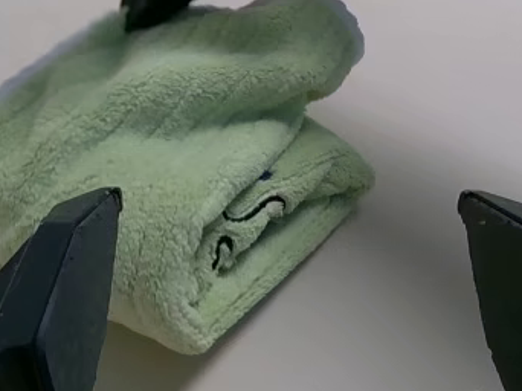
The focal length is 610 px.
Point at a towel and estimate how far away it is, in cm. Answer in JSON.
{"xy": [180, 115], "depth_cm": 21.9}
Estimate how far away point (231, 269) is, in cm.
22.8
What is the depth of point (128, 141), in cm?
21.5
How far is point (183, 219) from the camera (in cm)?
18.9
